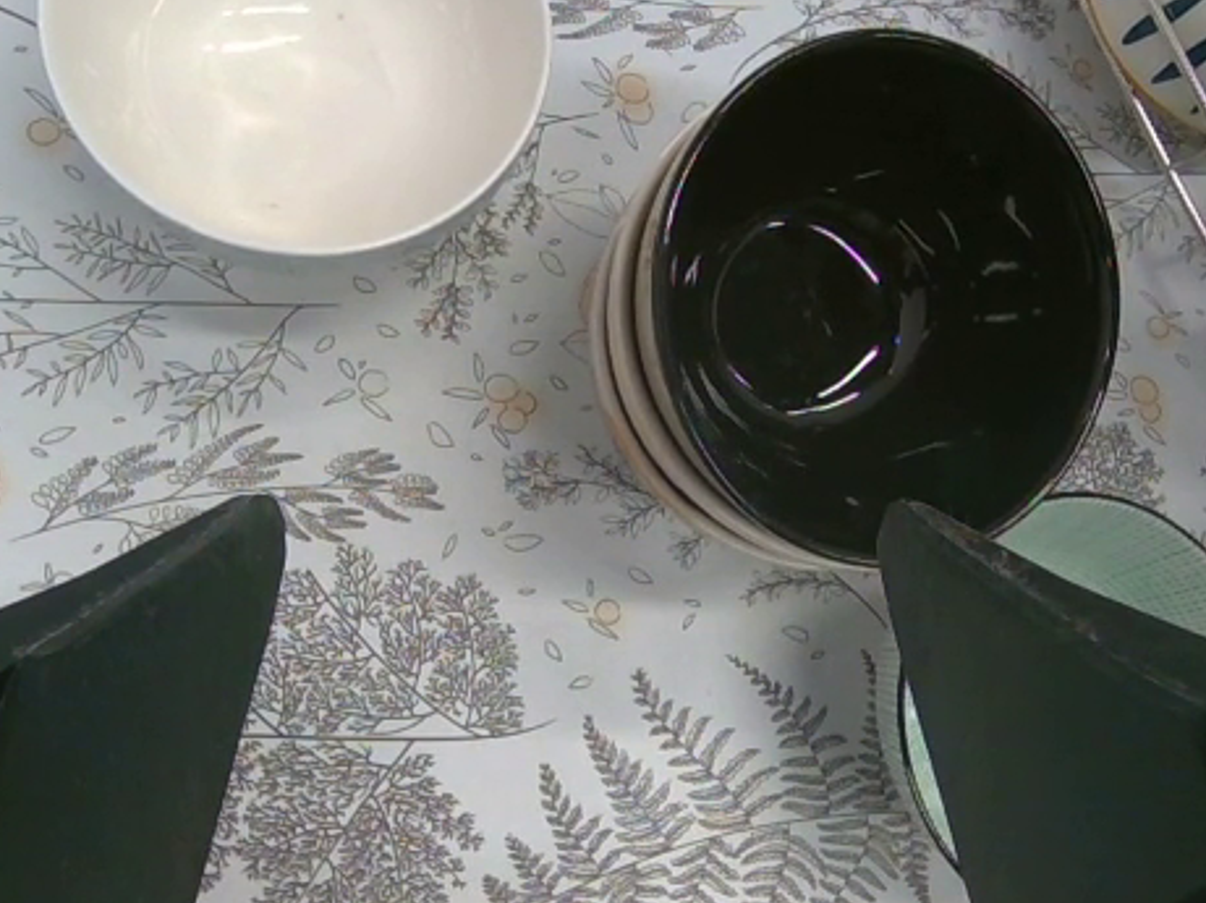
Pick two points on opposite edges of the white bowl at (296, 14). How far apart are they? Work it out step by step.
True span ~ 11.7 cm
Opposite edges: (40, 30), (550, 30)
Apparent span = 550 - 40 = 510 px
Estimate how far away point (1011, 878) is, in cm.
10.5
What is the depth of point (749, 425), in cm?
24.8
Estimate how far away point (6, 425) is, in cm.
27.2
